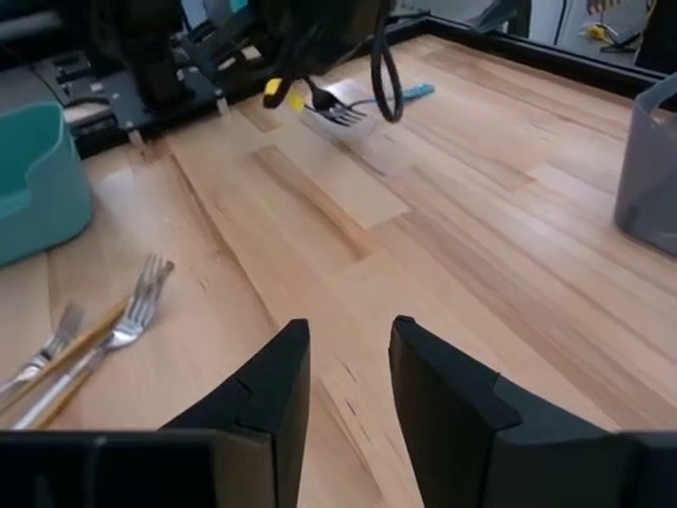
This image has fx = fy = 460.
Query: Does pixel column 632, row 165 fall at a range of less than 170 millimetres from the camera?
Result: No
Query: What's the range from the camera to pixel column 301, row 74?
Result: 382 millimetres
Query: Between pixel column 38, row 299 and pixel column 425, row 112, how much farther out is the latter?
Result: 139 millimetres
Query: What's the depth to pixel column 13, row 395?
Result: 267 millimetres
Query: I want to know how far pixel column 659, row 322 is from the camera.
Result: 257 millimetres
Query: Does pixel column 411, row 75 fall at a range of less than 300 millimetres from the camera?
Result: No
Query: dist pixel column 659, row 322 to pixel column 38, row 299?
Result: 410 millimetres
